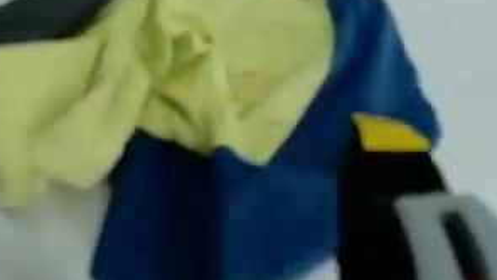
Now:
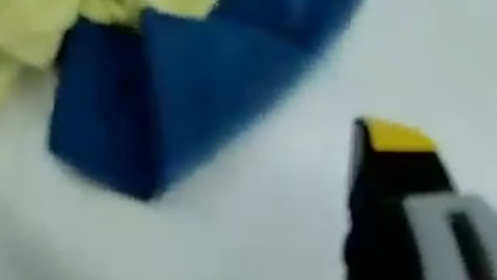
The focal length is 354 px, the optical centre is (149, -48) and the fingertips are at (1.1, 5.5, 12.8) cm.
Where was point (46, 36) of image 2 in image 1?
[100, 161]
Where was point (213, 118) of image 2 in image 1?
[274, 274]
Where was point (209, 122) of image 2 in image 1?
[270, 277]
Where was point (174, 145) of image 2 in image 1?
out of view
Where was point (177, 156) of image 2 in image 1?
out of view
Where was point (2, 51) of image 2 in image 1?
[49, 173]
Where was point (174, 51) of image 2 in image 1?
[248, 206]
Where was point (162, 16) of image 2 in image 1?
[239, 161]
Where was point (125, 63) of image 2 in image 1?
[186, 190]
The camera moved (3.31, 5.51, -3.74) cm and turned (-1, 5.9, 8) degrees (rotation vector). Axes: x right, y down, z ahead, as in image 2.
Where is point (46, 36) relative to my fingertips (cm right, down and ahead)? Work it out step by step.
In image 1: (100, 161)
Lens distortion: too large to triangulate
Estimated depth: about 18.7 cm
Right of the camera: about -5.7 cm
Down from the camera: about 4.7 cm
Offset = (right, down, depth) - fingertips = (-5.7, 4.7, 18.7) - (1.1, 5.5, 12.8) = (-6.8, -0.8, 5.9) cm
Between the fingers? no
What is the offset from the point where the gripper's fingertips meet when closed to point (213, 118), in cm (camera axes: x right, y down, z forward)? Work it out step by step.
In image 1: (274, 274)
Lens distortion: too large to triangulate
Estimated depth: about 14.6 cm
Right of the camera: about 2.9 cm
Down from the camera: about 7.5 cm
Offset = (right, down, depth) - fingertips = (2.9, 7.5, 14.6) - (1.1, 5.5, 12.8) = (1.8, 2.0, 1.8) cm
Between the fingers? no
